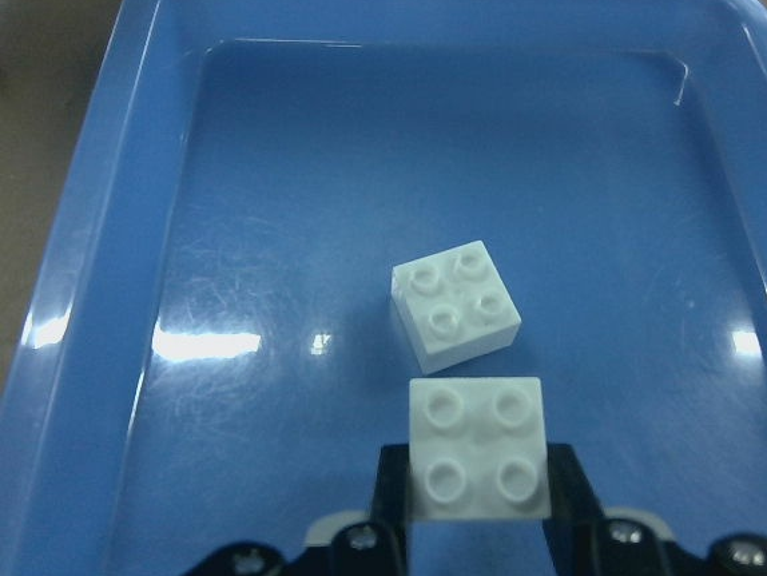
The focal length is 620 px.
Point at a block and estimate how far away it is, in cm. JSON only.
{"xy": [458, 313], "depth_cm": 19.2}
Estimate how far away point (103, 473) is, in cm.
17.7
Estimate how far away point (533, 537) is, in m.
0.180
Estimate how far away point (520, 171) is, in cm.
24.8
